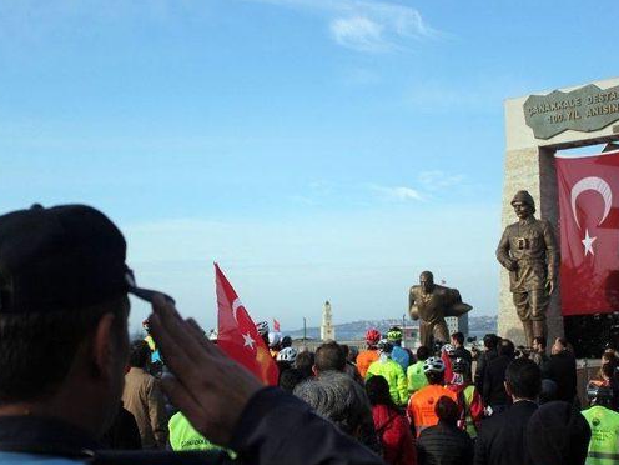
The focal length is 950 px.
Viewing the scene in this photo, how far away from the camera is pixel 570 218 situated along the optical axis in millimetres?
21271

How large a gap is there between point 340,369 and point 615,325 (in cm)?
1859

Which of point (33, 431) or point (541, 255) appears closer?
point (33, 431)

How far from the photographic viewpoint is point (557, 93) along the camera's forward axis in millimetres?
21096

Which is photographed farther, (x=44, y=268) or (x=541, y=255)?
(x=541, y=255)

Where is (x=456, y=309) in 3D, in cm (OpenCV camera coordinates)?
(248, 130, 1604)

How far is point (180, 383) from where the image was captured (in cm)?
133

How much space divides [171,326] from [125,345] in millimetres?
106

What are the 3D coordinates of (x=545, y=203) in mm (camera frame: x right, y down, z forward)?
(5367, -665, 21536)

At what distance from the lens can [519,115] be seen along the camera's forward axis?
71.6 ft

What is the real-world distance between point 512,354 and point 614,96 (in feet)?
36.9

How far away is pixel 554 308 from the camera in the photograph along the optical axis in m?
21.4

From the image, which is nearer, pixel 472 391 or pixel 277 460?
pixel 277 460

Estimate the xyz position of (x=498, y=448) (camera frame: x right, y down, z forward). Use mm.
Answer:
(1112, 1266, 5562)

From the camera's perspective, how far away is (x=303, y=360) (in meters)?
8.71

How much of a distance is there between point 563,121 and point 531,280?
20.9 feet

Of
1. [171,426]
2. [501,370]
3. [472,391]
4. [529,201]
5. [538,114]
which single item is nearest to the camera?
[171,426]

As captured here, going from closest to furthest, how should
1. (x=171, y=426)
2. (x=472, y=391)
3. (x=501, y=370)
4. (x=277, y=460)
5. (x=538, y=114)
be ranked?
(x=277, y=460) → (x=171, y=426) → (x=472, y=391) → (x=501, y=370) → (x=538, y=114)

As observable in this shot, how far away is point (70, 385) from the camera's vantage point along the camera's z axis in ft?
4.38

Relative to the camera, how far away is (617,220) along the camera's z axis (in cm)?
2081

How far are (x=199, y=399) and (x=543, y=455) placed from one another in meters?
3.06

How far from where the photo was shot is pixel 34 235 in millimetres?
1302

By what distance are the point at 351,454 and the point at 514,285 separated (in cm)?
1534
